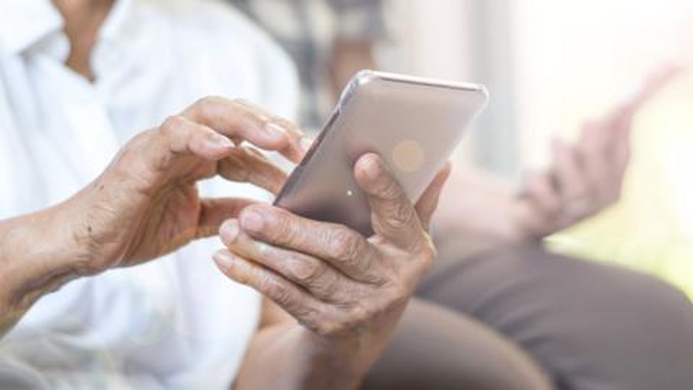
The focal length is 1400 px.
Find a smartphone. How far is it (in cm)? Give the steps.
Location: (386, 133)
Endpoints: (285, 208), (482, 85)
Size in the image = sqrt((482 - 285)**2 + (208 - 85)**2) = 232 px
Actual size ~ 13.0 cm
Depth = focal length * actual size / size in the image = 1400 * 13.0 / 232 = 78.4 cm
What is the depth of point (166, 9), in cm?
107.9
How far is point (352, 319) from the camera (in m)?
0.832
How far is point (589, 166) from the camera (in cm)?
114.5
